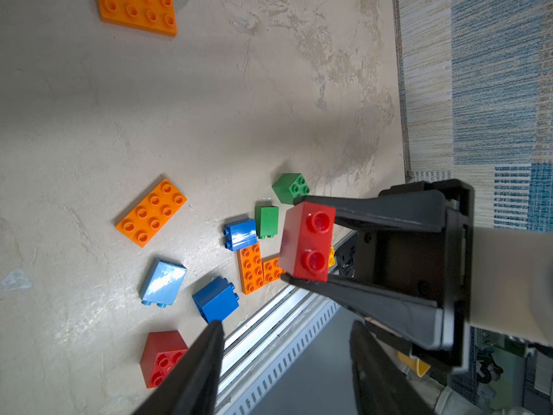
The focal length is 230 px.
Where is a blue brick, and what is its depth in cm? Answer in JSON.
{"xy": [217, 300], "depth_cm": 26.2}
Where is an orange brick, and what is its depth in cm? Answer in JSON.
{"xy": [150, 215], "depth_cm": 23.2}
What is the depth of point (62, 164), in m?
0.195
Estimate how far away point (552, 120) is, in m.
0.463
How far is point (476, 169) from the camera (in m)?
0.575
